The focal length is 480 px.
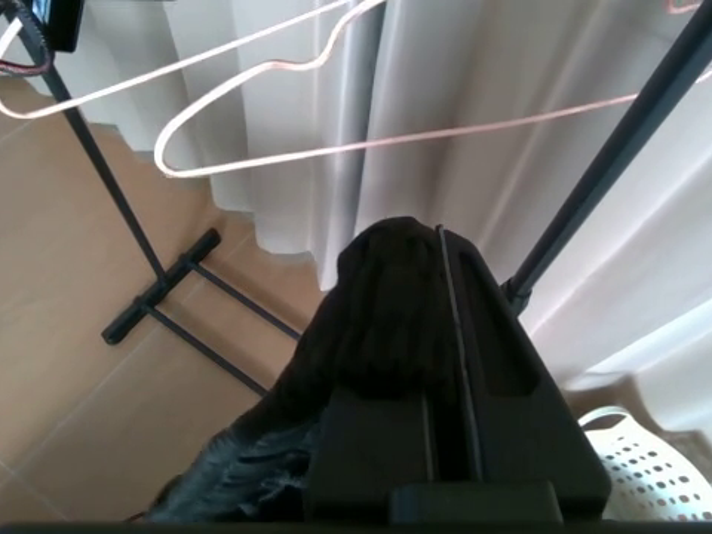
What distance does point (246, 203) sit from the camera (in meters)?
1.273

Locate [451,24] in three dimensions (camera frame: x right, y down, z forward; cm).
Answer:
(11.9, -30.0, 58.3)

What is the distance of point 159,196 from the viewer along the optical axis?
4.432 ft

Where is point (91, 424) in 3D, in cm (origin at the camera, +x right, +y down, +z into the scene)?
(-56.5, 33.9, 105.9)

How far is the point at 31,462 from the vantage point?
1019 mm

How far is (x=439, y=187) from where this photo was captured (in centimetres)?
83.7

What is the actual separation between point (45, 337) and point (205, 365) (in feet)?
1.212

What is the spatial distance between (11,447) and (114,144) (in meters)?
0.822

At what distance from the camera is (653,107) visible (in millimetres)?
236

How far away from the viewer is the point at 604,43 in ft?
1.635

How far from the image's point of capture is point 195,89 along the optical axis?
1.001 m

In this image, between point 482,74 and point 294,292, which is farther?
point 294,292

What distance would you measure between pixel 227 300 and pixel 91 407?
0.371m

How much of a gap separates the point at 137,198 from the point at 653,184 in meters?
1.238

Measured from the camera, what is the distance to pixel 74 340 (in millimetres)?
1146

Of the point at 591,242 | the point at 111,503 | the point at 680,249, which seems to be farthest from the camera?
the point at 111,503

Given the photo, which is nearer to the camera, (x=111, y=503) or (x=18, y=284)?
(x=111, y=503)

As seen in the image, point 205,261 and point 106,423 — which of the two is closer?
point 106,423

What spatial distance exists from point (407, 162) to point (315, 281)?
55.7 centimetres

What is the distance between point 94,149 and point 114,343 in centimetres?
50.2

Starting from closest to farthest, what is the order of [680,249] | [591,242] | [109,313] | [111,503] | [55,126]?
[680,249], [591,242], [111,503], [109,313], [55,126]

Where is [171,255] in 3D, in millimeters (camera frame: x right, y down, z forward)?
(-474, -29, 1273)

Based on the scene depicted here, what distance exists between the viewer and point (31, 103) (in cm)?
143.6
